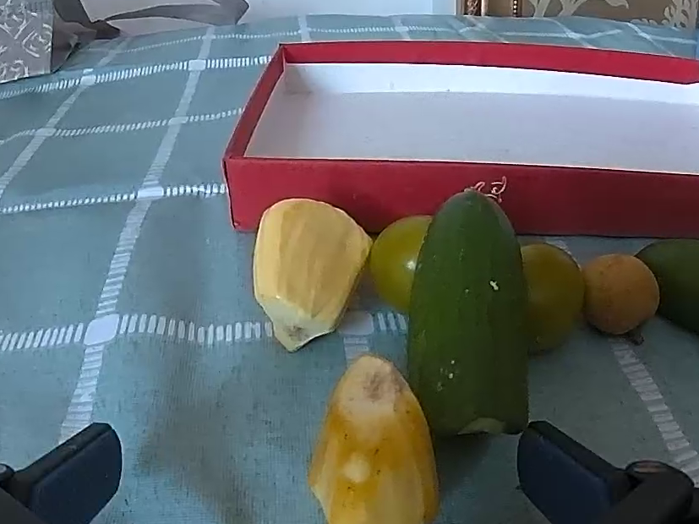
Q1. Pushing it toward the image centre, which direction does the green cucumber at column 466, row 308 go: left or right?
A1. left

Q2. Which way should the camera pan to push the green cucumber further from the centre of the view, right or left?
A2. left

